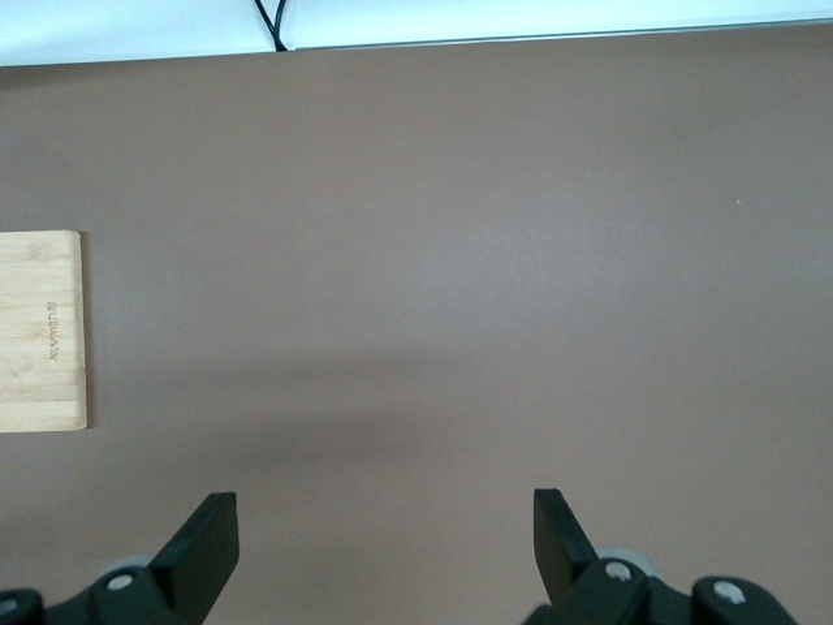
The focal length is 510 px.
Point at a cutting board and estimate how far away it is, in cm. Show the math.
Location: (42, 305)
Opposite edges: (38, 232), (43, 430)
Apparent size = sqrt((43 - 38)**2 + (430 - 232)**2) = 198 px
Physical size ~ 23.5 cm
Distance from the camera = focal length * physical size / apparent size = 510 * 23.5 / 198 = 60.5 cm
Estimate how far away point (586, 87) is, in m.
0.588
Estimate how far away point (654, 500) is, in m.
0.596
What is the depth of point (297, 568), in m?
0.608
